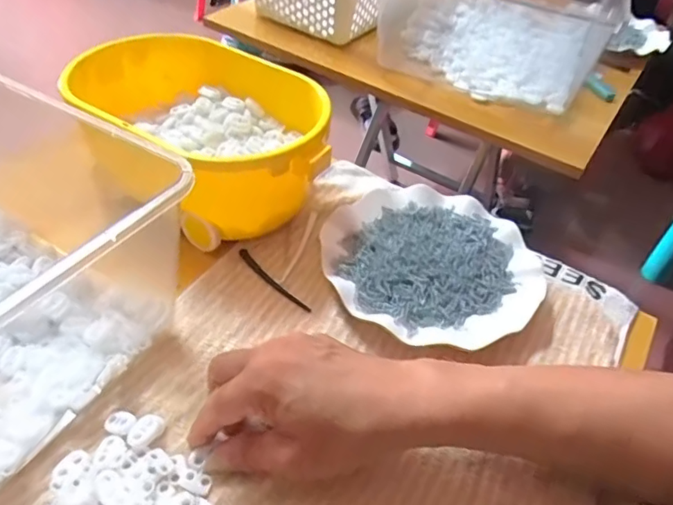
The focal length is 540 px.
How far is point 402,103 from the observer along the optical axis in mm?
726

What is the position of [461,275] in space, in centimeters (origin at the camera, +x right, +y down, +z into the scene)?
(10.5, 2.0, 45.2)

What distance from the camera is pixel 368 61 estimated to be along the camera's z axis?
744 mm

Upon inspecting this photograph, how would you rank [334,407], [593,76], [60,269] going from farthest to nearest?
1. [593,76]
2. [334,407]
3. [60,269]

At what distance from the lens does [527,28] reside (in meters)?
0.82

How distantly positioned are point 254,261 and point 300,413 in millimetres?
196

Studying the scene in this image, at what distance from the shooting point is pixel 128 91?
549 millimetres

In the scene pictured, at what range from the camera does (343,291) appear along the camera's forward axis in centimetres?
42.5

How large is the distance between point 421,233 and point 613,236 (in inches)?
46.55

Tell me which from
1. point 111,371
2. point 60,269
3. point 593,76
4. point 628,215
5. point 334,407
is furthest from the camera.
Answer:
point 628,215

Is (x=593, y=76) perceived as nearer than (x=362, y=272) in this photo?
No

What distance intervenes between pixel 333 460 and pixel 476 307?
19.0cm

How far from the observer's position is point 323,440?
0.976 ft

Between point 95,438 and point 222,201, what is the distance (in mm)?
200

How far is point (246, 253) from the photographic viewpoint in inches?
18.42

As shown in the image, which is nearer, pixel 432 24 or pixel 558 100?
pixel 558 100

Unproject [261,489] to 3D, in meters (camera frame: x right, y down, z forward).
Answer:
(-0.045, 0.144, 0.327)

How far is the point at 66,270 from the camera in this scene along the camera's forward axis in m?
0.26

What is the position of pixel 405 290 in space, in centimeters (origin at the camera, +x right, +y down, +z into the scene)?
(5.5, 3.1, 43.1)

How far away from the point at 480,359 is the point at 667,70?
45.11 inches

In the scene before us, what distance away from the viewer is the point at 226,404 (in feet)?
1.01

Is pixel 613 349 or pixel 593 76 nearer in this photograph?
pixel 613 349
